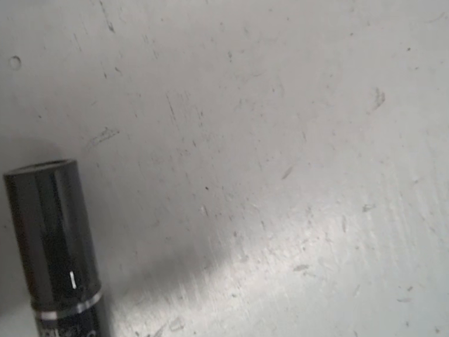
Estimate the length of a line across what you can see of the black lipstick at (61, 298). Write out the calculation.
Real span ≈ 2.0 cm
Edges: (32, 304), (101, 290)
Span in pixels = sqrt((101 - 32)^2 + (304 - 290)^2) = 70 px
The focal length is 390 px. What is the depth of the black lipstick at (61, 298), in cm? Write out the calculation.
Depth = focal length * real span / span in pixels = 390 * 2.0 / 70 = 11.1 cm
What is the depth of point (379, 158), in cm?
14.7
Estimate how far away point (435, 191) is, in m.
0.15
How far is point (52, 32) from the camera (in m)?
0.12
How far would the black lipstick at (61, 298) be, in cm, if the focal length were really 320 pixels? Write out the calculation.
Depth = focal length * real span / span in pixels = 320 * 2.0 / 70 = 9.1 cm
